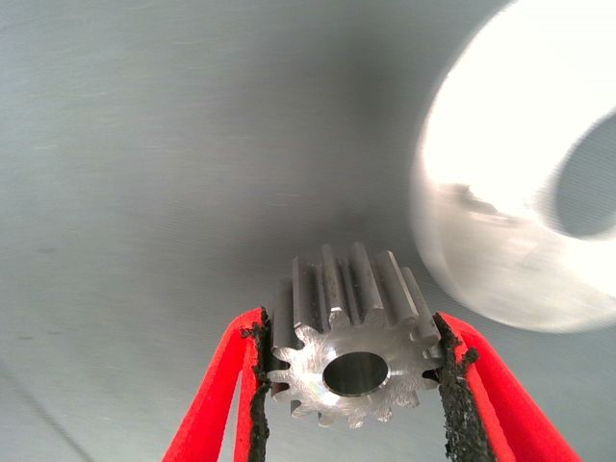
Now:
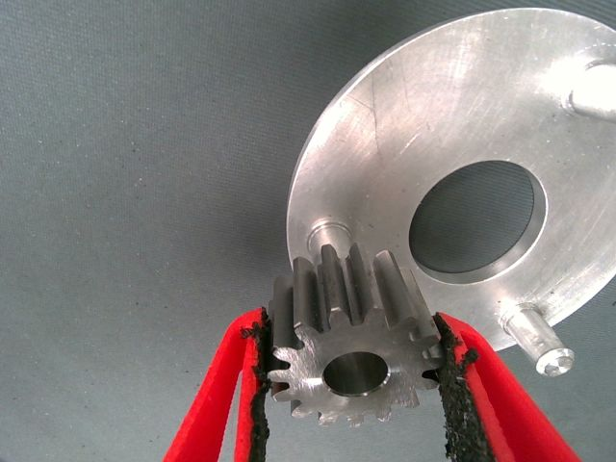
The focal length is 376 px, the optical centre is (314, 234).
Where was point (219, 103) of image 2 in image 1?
[379, 12]
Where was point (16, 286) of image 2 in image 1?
[116, 203]
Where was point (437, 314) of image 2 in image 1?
on the gripper
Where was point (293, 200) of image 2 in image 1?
[431, 127]
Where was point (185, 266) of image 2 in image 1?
[300, 195]
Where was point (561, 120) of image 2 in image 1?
out of view
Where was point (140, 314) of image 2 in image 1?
[239, 248]
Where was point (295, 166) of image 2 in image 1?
[438, 90]
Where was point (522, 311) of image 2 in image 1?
out of view
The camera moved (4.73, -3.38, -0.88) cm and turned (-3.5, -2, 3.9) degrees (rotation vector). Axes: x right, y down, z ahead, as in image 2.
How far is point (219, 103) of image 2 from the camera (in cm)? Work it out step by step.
Same point in image 1: (379, 12)
Lens distortion: small
Corrected for the turn = (379, 12) rotated by (3.5, 2, -3.9) degrees = (379, -26)
Parallax in x = 379 − 219 = 160 px
Pixels from centre = 379 − 314 = 65 px
Depth = (focal length × move right − pixels from centre × move ahead) / parallax = (376 × 4.73 − 65 × (-0.88)) / 160 = (1778.48 − (-57.2)) / 160 = 1835.68 / 160 = 11.5 cm
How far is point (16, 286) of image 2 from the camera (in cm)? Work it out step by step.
Same point in image 1: (116, 203)
Lens distortion: small
Corrected for the turn = (116, 203) rotated by (3.5, 2, -3.9) degrees = (129, 193)
Parallax in x = 129 − 16 = 113 px
Pixels from centre = 129 − 314 = -185 px
Depth = (focal length × move right − pixels from centre × move ahead) / parallax = (376 × 4.73 − (-185) × (-0.88)) / 113 = (1778.48 − 162.8) / 113 = 1615.68 / 113 = 14.3 cm
